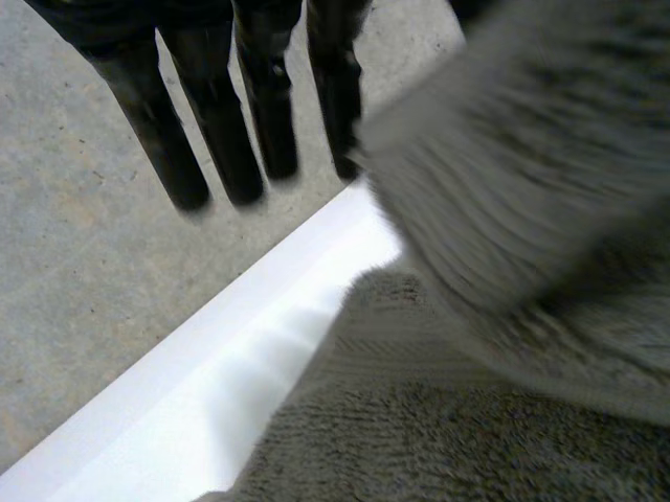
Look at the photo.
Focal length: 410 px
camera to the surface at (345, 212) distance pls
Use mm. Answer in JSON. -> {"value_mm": 440}
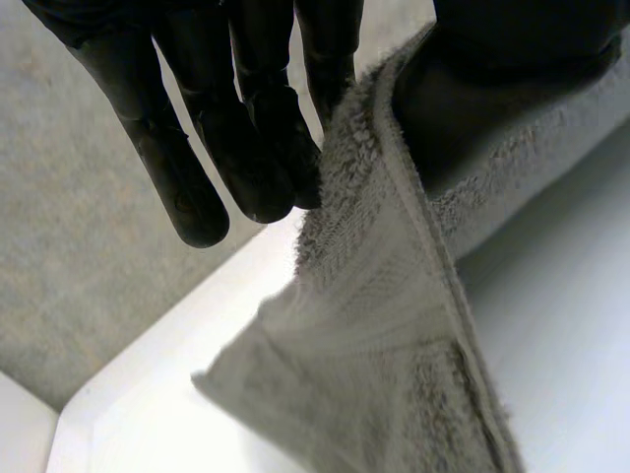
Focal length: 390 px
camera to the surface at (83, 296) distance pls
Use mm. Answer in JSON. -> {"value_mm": 602}
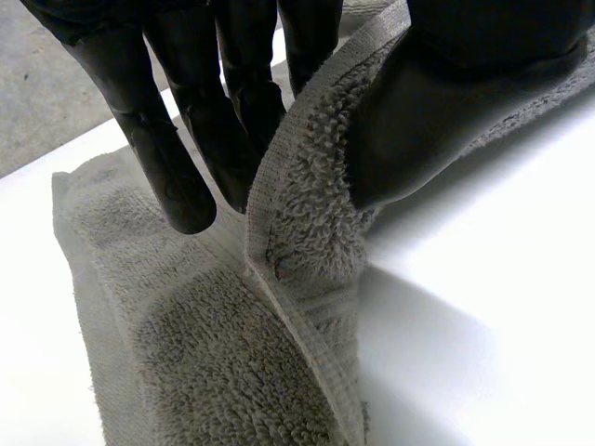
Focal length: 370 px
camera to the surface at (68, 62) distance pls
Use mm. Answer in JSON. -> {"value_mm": 539}
